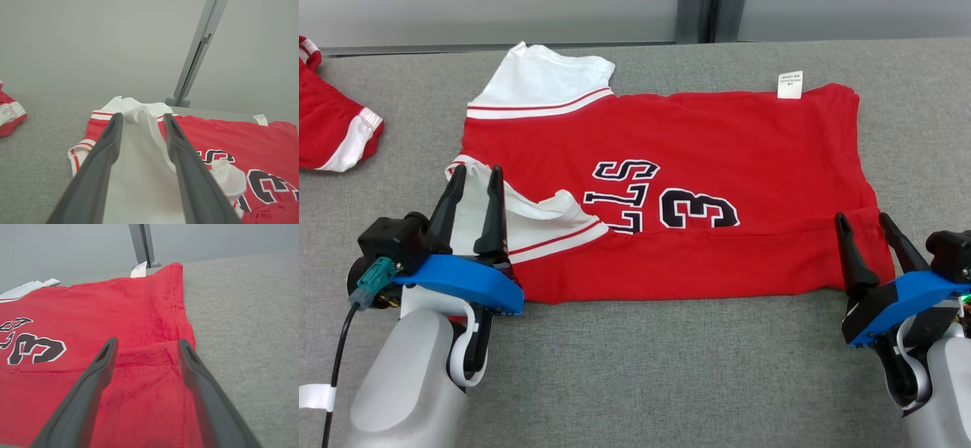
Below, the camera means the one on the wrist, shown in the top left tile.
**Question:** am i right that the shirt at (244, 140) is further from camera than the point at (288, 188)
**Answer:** yes

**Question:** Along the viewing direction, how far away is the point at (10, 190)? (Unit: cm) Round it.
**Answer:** 14 centimeters

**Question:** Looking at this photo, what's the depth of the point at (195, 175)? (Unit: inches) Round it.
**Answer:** 3 inches

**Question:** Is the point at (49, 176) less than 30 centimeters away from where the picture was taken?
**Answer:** yes

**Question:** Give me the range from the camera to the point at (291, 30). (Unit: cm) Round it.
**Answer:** 54 centimeters

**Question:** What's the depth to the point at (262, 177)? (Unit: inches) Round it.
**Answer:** 8 inches

